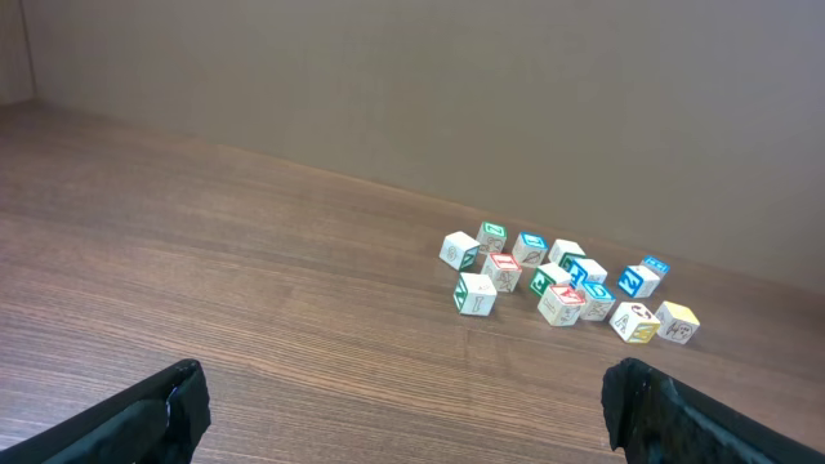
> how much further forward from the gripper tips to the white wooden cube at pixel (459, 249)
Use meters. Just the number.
0.337
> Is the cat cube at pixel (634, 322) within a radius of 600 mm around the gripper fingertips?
yes
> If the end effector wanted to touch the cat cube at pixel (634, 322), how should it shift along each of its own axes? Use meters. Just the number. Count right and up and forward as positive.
0.224, -0.195, 0.268
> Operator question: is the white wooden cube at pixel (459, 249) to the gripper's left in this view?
no
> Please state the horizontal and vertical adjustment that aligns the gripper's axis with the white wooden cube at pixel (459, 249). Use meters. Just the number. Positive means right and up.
0.050, -0.148
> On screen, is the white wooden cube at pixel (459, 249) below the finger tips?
no
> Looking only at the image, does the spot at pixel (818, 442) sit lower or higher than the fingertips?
lower
